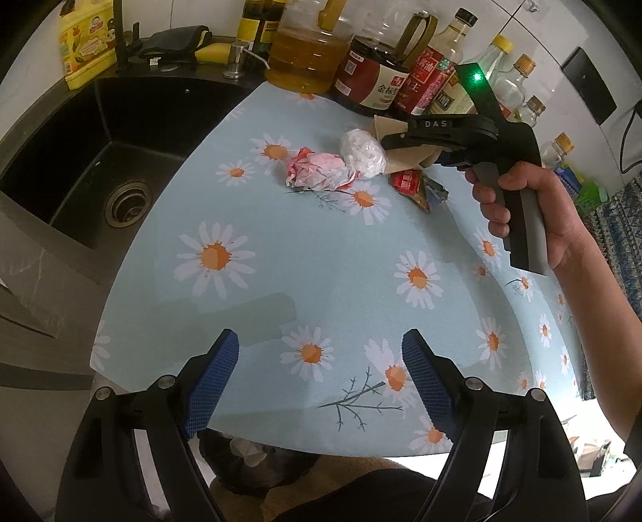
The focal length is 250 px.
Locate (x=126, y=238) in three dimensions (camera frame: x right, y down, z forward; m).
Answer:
(-0.350, -0.054, 0.340)

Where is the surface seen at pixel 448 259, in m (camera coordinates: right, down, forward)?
(0.144, -0.011, 0.256)

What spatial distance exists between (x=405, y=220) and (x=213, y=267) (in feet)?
0.651

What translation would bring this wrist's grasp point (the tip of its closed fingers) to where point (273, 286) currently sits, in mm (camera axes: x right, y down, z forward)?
(-37, -21, 55)

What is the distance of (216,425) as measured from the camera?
134mm

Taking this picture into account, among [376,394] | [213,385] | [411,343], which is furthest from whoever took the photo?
[376,394]

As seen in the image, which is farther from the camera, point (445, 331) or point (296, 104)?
point (296, 104)

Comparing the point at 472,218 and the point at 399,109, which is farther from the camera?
the point at 399,109

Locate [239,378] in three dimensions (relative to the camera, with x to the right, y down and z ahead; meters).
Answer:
(-0.057, 0.075, 0.152)

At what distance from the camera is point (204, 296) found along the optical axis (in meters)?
0.166

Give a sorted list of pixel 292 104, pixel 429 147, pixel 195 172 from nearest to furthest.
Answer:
pixel 195 172
pixel 429 147
pixel 292 104

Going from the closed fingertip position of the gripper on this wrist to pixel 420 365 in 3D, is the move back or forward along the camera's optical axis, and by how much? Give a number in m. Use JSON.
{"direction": "back", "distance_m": 0.036}

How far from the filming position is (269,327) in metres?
0.173

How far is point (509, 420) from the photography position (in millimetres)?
56

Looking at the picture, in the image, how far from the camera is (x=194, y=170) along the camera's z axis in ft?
0.663

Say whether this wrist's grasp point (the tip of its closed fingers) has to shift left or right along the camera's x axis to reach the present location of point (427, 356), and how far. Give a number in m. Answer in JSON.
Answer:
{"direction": "right", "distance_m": 0.043}

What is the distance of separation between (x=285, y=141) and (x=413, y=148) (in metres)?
0.145

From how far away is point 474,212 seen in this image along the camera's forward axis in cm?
31.6

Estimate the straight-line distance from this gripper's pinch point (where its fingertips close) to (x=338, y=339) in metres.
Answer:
0.058

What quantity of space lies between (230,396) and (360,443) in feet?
0.345

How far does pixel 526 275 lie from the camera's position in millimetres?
311

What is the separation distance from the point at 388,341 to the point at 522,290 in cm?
27.4

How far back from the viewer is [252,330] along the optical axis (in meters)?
0.168

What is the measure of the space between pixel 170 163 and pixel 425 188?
18.56 inches

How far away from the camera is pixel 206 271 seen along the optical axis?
0.173 m

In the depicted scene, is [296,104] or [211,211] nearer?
[211,211]

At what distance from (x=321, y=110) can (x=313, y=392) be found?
0.343 m
